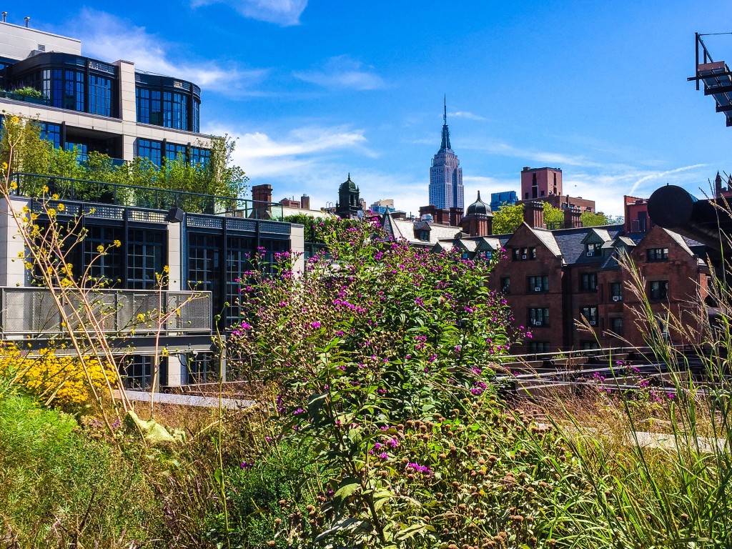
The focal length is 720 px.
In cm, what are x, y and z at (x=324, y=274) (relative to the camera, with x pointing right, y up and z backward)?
(-61, 1, -1066)

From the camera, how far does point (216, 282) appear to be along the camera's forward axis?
2816 cm

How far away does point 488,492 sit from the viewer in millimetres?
3674

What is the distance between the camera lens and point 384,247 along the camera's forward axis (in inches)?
424

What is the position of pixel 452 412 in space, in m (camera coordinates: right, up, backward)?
(0.73, -1.18, -6.12)

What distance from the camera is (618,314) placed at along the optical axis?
159ft

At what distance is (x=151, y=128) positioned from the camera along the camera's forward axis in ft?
185

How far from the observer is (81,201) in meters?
24.1

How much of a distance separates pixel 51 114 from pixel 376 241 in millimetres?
46805

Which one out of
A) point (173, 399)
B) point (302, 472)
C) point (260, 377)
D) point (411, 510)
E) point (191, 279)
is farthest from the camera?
point (191, 279)

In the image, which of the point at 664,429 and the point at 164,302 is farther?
the point at 164,302

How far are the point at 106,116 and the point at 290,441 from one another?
53.1m

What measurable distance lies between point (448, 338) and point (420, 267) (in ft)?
6.08

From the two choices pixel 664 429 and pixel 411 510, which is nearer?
pixel 411 510

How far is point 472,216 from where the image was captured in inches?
2781

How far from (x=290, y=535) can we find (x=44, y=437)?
4569 millimetres

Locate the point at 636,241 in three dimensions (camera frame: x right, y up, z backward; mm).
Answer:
(19218, 2310, -51031)

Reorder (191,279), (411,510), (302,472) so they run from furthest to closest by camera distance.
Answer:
(191,279) > (302,472) > (411,510)

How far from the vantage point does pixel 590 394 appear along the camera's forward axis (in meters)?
10.3

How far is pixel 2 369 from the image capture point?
32.3 ft

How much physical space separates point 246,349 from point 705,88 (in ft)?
20.7

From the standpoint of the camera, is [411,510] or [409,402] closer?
[411,510]

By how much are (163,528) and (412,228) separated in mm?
62580
